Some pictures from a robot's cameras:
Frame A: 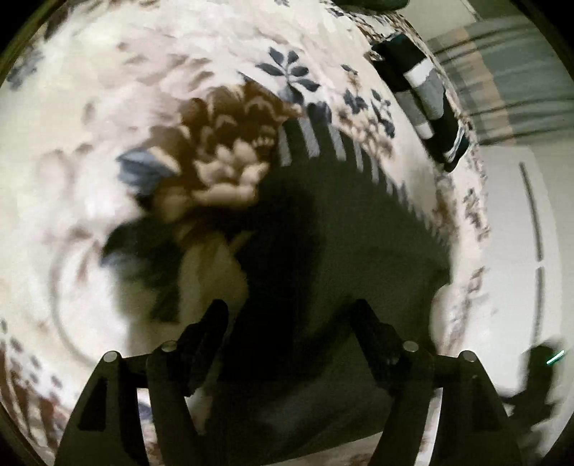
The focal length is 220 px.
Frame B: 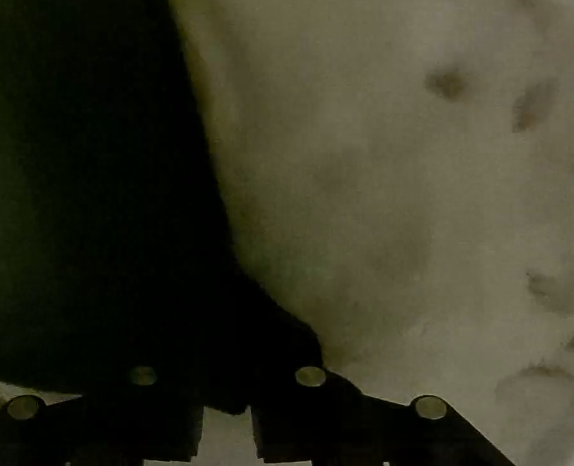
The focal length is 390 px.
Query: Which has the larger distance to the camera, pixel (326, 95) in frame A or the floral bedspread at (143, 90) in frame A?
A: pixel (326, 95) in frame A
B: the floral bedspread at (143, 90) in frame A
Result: A
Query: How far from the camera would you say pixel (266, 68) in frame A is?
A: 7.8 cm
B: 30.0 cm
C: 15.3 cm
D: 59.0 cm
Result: C
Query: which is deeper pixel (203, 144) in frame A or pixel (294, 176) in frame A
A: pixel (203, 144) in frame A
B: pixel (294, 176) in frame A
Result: B
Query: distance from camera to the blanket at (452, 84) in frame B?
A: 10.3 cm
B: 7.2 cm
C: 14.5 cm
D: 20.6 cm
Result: B
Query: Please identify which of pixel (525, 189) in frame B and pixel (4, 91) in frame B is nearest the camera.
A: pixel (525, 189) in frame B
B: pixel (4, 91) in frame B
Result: A
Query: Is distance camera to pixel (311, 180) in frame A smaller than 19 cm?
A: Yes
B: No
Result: A
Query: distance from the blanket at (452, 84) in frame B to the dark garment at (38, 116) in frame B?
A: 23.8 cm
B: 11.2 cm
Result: B
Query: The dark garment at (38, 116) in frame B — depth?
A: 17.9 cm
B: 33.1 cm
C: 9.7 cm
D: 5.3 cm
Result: C
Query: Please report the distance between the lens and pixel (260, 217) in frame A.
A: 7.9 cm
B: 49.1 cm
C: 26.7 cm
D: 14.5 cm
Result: D
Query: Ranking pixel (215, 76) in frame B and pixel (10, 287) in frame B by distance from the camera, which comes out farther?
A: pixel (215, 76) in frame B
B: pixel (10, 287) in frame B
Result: B
